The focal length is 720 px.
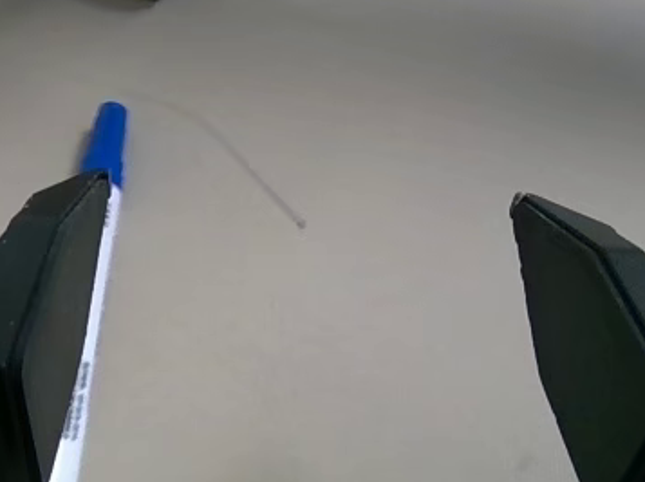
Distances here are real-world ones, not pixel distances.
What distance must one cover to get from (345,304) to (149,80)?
107mm

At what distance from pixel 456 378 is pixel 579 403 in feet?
0.327

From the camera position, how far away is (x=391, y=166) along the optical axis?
0.239 meters

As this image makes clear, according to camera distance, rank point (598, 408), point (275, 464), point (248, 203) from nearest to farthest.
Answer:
point (598, 408) → point (275, 464) → point (248, 203)

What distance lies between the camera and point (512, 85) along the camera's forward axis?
0.266 m

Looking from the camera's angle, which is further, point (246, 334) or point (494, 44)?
point (494, 44)

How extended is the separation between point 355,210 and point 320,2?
10.0cm

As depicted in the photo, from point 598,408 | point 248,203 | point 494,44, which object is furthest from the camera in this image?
point 494,44

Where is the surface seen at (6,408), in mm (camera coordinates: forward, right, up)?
(80, -36, -19)

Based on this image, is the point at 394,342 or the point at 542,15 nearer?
the point at 394,342

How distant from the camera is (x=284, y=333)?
8.02 inches

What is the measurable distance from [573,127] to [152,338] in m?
0.163

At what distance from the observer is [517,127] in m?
0.255

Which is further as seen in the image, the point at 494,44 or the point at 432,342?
the point at 494,44

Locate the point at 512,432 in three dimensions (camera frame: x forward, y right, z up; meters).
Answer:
(0.199, 0.050, -0.050)

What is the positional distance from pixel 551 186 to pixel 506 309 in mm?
51

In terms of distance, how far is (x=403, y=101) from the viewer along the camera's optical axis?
0.837 ft

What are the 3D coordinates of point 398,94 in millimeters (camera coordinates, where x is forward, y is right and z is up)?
(257, 27, 53)

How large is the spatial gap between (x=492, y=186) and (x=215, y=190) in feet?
0.297

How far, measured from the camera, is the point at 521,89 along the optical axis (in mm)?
265

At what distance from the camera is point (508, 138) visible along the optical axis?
0.252 meters

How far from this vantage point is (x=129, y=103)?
0.783 feet

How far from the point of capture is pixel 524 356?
0.211 metres
